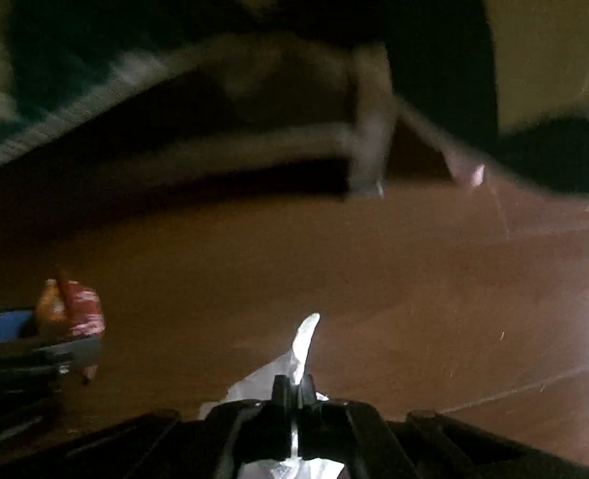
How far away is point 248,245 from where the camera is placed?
1.107 feet

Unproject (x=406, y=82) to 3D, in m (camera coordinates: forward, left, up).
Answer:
(0.191, -0.058, 0.084)

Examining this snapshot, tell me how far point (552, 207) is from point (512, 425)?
21.2 centimetres

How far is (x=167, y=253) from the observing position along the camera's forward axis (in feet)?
1.112

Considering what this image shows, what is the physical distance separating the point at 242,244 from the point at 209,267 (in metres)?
0.035

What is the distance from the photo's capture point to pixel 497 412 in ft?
0.912

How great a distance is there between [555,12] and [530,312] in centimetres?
26.9

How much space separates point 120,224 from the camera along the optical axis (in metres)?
0.350

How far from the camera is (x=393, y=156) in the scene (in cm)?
35.8

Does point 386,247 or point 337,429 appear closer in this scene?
point 337,429

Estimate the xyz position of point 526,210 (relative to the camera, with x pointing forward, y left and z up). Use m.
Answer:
(0.335, -0.221, 0.034)

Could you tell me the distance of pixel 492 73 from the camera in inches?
5.99

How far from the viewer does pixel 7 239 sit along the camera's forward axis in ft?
1.158

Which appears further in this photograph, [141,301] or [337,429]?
[141,301]

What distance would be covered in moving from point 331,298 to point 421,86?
18.8 centimetres

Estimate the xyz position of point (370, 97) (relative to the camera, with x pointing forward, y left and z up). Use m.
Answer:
(0.245, -0.049, 0.093)

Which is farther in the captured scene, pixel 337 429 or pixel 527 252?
pixel 527 252

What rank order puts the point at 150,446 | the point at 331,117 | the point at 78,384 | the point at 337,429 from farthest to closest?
the point at 78,384
the point at 331,117
the point at 337,429
the point at 150,446

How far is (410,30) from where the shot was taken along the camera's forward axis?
0.159 meters

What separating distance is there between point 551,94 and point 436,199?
0.202 metres

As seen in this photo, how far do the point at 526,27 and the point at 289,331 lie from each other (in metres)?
0.268

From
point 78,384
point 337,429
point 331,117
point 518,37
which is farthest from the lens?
point 78,384

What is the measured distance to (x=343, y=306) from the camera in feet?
1.038
